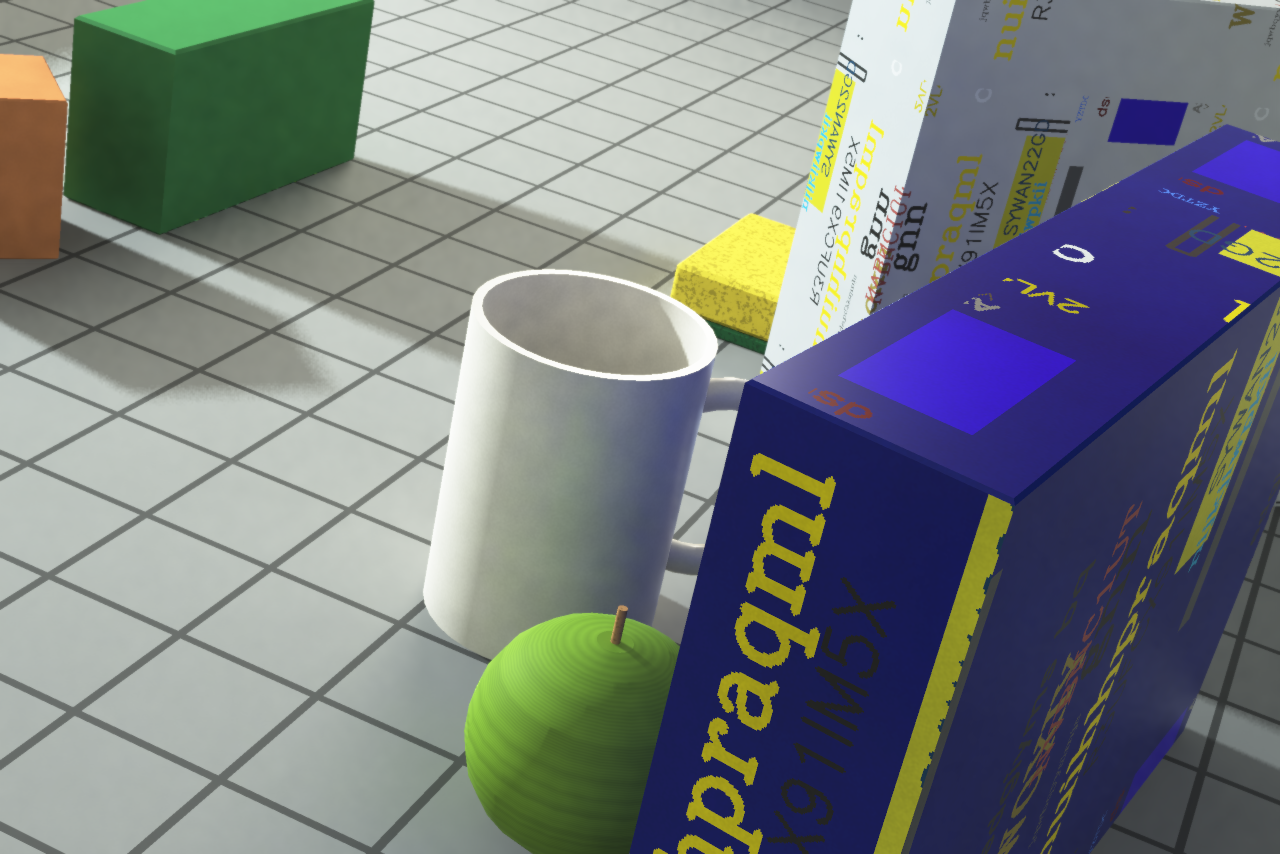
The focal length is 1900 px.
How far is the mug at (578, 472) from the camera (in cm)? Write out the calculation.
Physical span ~ 7.1 cm
Edge pixels: (447, 450), (683, 490)
Span in pixels = sqrt((683 - 447)**2 + (490 - 450)**2) = 239 px
Depth = focal length * physical span / span in pixels = 1900 * 7.1 / 239 = 56.4 cm
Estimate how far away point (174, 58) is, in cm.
75.6
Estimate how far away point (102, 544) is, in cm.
58.1
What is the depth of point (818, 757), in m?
0.34
